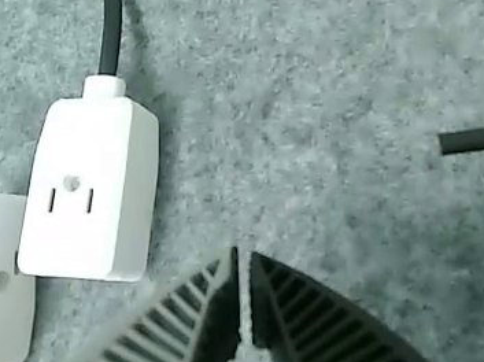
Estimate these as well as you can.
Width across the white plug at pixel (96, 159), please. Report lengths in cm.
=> 3.4 centimetres
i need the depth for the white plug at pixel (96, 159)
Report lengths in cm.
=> 16.7 centimetres
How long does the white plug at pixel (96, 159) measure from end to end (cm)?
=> 5.6 centimetres
